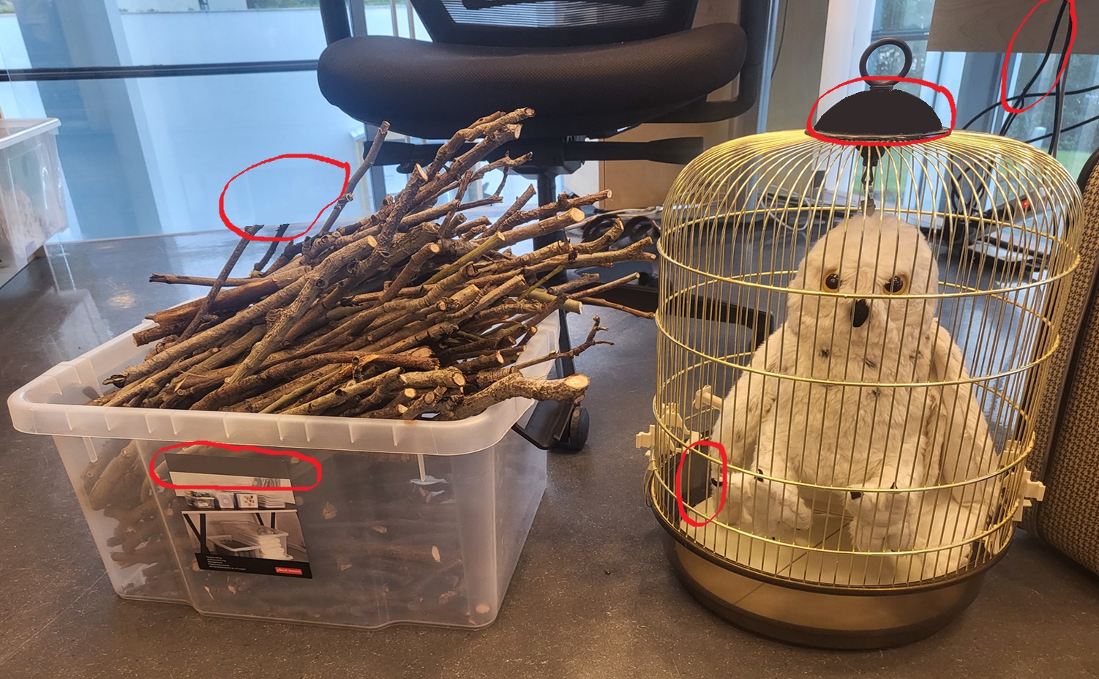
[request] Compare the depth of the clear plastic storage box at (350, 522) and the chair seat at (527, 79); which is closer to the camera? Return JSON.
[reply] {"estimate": "clear plastic storage box"}
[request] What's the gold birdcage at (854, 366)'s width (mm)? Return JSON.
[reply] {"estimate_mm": 328}
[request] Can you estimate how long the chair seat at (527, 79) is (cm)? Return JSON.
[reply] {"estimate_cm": 44.9}
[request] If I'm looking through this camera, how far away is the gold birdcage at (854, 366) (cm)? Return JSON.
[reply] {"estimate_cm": 79.3}
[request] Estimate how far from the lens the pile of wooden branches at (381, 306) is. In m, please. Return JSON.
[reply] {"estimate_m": 0.824}
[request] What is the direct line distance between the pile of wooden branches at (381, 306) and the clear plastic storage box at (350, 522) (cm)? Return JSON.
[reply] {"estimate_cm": 18.5}
